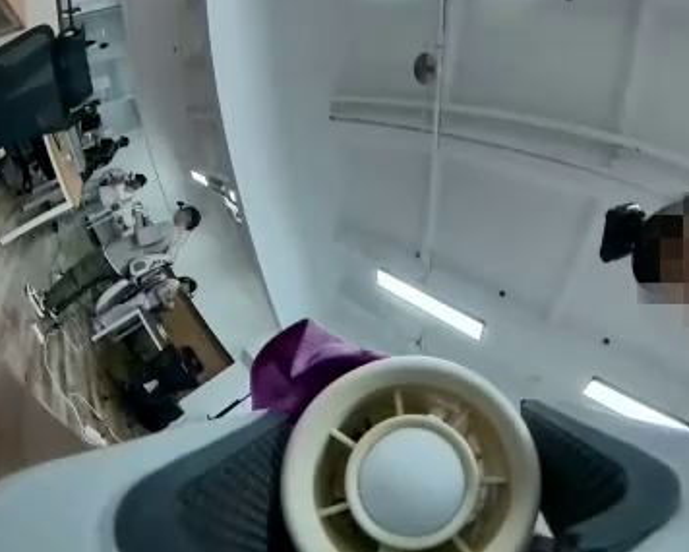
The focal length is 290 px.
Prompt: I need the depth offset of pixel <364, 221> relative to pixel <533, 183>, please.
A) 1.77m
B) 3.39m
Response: A) 1.77m

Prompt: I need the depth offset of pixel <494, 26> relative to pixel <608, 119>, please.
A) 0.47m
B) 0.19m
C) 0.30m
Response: C) 0.30m

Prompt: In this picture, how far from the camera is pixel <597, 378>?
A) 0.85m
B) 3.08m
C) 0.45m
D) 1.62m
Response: D) 1.62m

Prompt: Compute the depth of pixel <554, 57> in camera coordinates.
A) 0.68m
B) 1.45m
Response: B) 1.45m

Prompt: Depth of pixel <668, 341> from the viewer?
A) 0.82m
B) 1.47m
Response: B) 1.47m

